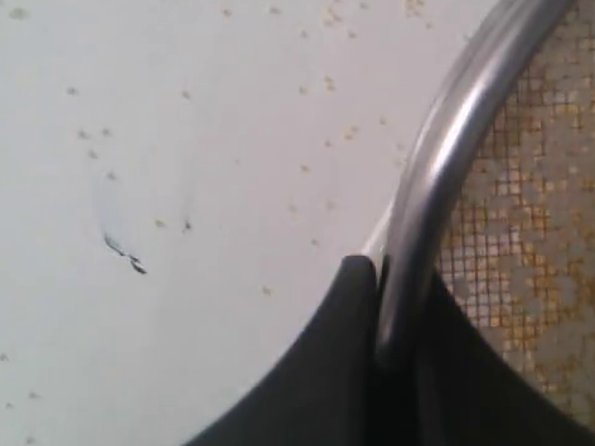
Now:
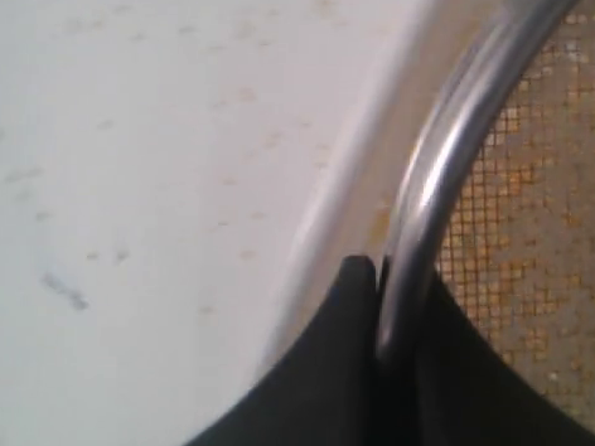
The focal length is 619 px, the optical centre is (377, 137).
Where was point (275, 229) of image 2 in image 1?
[344, 222]
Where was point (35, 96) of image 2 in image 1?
[125, 52]
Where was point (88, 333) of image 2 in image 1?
[142, 301]
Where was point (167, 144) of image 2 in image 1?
[250, 121]
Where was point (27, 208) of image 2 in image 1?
[98, 166]
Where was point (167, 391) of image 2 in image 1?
[211, 369]
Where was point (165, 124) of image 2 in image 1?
[252, 100]
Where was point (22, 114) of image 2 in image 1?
[108, 68]
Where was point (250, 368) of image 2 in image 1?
hidden
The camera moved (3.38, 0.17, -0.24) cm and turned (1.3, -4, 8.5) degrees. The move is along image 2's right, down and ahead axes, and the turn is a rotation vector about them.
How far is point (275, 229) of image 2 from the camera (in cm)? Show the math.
In image 1: (344, 222)
Lens distortion: small
Corrected for the turn = (344, 222) rotated by (-1.3, 4, -8.5) degrees = (401, 237)
Disparity in x = 401 - 275 = 126 px
Pixels from centre = 401 - 377 = 24 px
Depth = (focal length * move right - pixels from centre * move ahead) / disparity = (619 * 3.38 - 24 * (-0.24)) / 126 = (2092.22 - (-5.76)) / 126 = 2097.98 / 126 = 16.7 cm
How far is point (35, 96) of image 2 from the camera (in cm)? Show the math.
In image 1: (125, 52)
Lens distortion: small
Corrected for the turn = (125, 52) rotated by (-1.3, 4, -8.5) degrees = (166, 102)
Disparity in x = 166 - 35 = 131 px
Pixels from centre = 166 - 377 = -211 px
Depth = (focal length * move right - pixels from centre * move ahead) / disparity = (619 * 3.38 - (-211) * (-0.24)) / 131 = (2092.22 - 50.64) / 131 = 2041.58 / 131 = 15.6 cm
